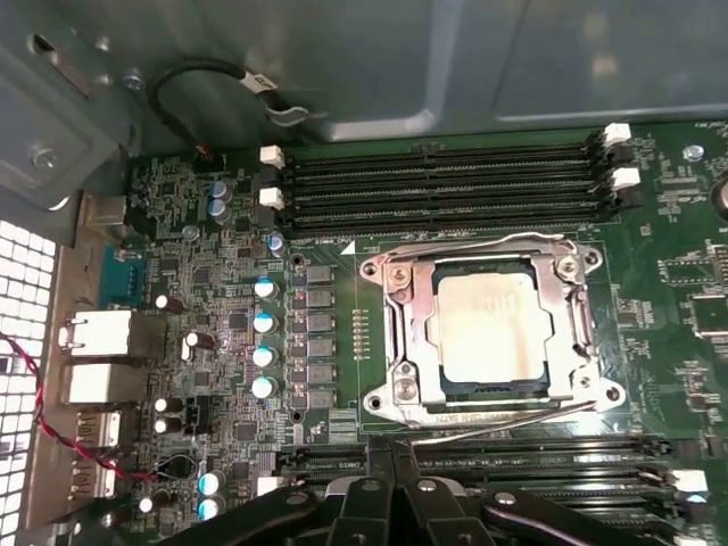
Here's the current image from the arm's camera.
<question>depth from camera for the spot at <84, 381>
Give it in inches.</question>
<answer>6.5</answer>
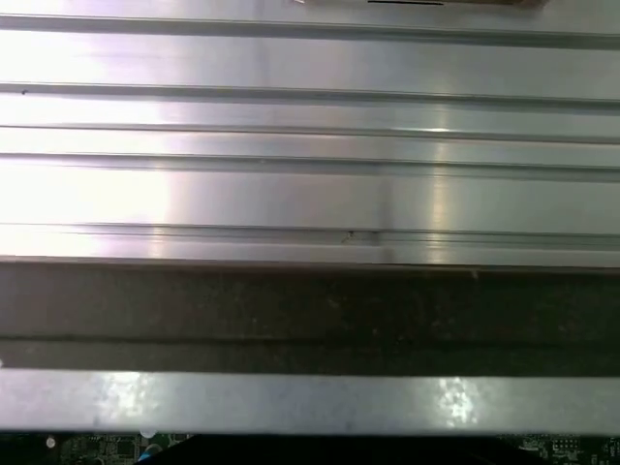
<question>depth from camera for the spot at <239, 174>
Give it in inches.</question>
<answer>8.5</answer>
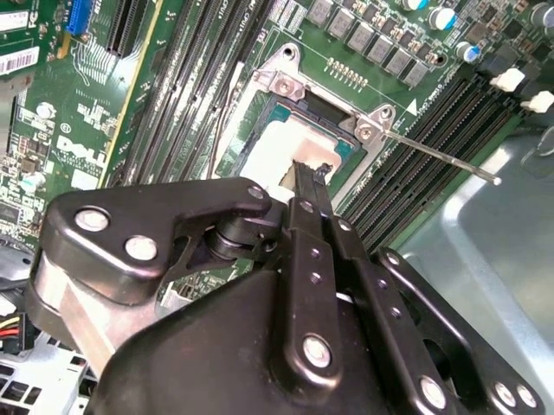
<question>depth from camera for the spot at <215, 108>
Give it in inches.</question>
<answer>6.6</answer>
